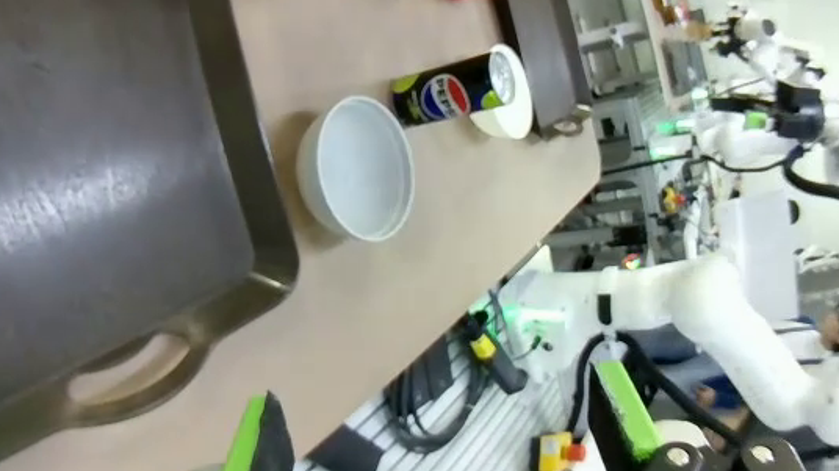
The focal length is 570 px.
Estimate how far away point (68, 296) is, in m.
0.289
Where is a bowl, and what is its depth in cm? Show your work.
Position in the image: (354, 158)
Edge pixels: (354, 96), (354, 237)
Span in pixels = 237 − 96 = 141 px
Real span ≈ 11.3 cm
Distance from the camera = focal length × real span / span in pixels = 570 × 11.3 / 141 = 45.7 cm
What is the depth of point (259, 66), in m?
0.427
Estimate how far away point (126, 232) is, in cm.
32.9
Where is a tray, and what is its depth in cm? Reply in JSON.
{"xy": [99, 216], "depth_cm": 31.4}
